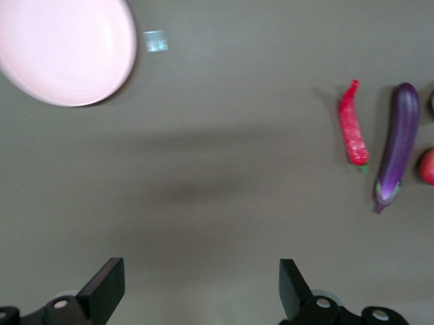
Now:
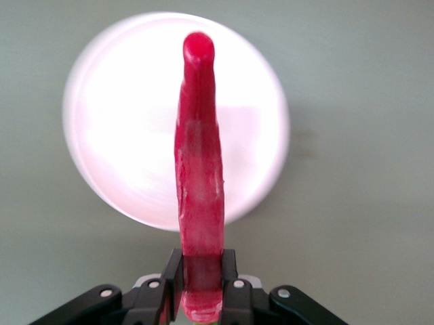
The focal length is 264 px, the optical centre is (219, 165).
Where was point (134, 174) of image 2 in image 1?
[47, 72]
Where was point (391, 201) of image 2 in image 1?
[220, 73]
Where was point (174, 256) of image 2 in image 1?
on the gripper
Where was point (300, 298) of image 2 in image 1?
on the gripper
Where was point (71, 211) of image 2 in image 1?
[8, 109]
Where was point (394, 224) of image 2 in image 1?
[227, 89]
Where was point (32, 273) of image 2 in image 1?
out of view
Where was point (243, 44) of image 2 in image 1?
out of view
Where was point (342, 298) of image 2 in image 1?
[208, 150]
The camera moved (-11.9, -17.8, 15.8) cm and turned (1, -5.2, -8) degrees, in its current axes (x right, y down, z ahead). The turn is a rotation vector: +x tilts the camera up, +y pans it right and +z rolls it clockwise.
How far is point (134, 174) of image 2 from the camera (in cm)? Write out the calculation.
Same point in image 1: (47, 72)
Lens distortion: small
Corrected for the turn = (47, 72) rotated by (-1, 5.2, 8) degrees = (93, 62)
Shift in y = 62 - 174 = -112 px
Pixels from centre = 62 - 165 = -103 px
Depth = (focal length * move down - pixels from centre * move ahead) / shift = (264 * (-17.8) - (-103) * 15.8) / (-112) = (-4699.2 - (-1627.4)) / (-112) = -3071.8 / (-112) = 27.4 cm
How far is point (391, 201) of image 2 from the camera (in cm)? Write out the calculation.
Same point in image 1: (220, 73)
Lens distortion: small
Corrected for the turn = (220, 73) rotated by (-1, 5.2, 8) degrees = (256, 80)
Shift in x = 256 - 391 = -135 px
Pixels from centre = 256 - 219 = 37 px
Depth = (focal length * move right - pixels from centre * move ahead) / shift = (264 * (-11.9) - 37 * 15.8) / (-135) = (-3141.6 - 584.6) / (-135) = -3726.2 / (-135) = 27.6 cm
